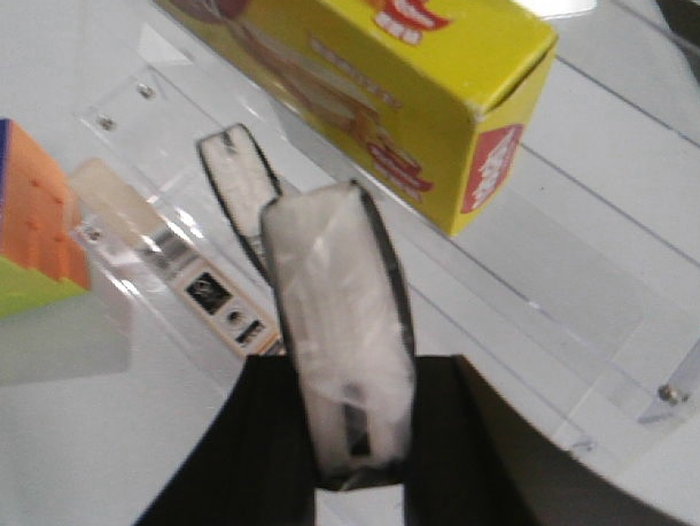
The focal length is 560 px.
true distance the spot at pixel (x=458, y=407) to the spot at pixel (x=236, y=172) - 0.179 m.
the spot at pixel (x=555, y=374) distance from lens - 0.363 m.
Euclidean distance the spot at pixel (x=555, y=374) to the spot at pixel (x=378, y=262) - 0.306 m.
